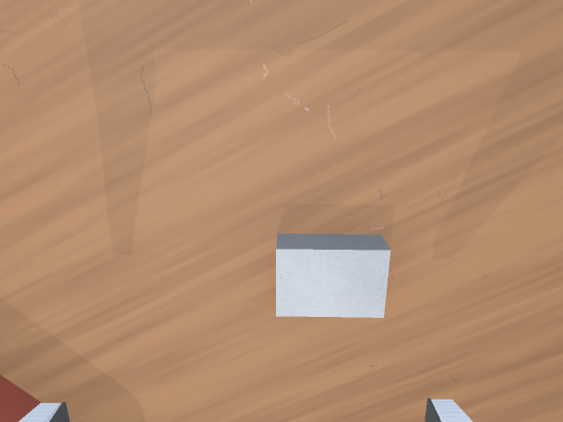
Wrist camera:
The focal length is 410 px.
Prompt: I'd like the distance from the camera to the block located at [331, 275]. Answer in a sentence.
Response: Its depth is about 12.5cm.

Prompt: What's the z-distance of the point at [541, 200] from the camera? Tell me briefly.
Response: 12.8cm or so.

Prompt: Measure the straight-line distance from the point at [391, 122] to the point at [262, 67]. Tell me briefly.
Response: Roughly 4.1cm.

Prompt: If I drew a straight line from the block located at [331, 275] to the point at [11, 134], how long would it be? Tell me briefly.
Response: Roughly 10.6cm.

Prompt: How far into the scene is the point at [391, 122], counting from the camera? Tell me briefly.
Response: Looks like 12.2cm.

